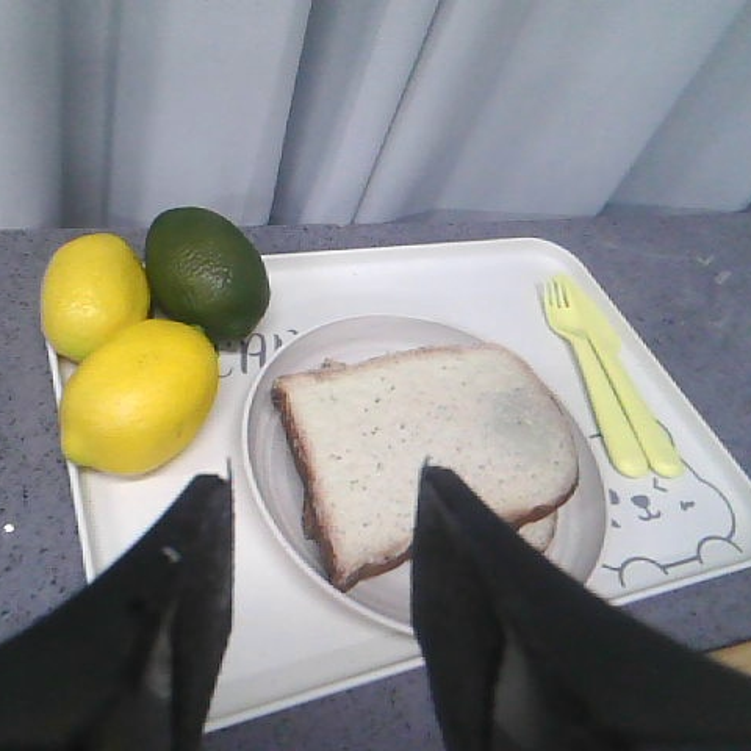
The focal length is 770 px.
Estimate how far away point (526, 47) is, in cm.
53.3
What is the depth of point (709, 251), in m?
0.65
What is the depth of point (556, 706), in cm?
6.6
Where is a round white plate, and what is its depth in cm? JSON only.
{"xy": [349, 340], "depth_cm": 47.5}
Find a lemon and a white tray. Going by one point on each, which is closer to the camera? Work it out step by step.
Lemon: pixel (96, 290), depth ≈ 39.1 cm
White tray: pixel (701, 524), depth ≈ 44.9 cm
Compare the depths: 39.1 < 44.9
Answer: lemon
